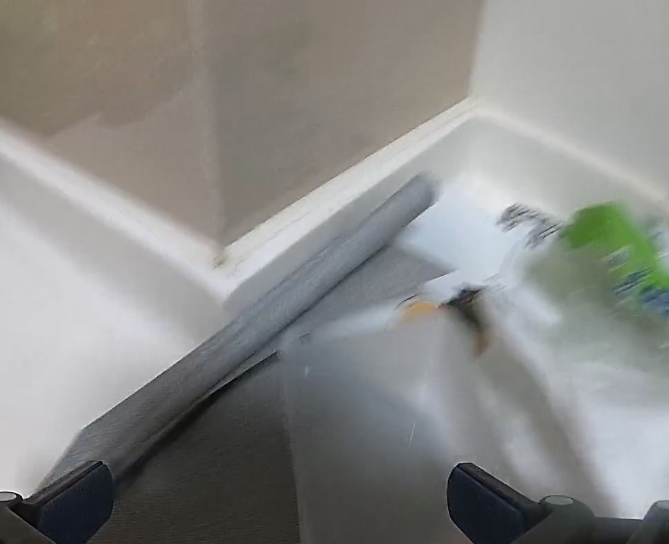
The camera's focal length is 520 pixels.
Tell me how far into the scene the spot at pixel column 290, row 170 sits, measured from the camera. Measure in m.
Approximately 0.185 m
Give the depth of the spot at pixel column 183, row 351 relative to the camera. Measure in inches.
Approximately 8.5 in
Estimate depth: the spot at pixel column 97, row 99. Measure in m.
Approximately 0.175 m
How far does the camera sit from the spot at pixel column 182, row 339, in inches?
Approximately 8.3 in
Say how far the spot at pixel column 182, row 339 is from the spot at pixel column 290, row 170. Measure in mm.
Approximately 85 mm
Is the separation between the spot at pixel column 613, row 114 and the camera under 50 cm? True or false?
True
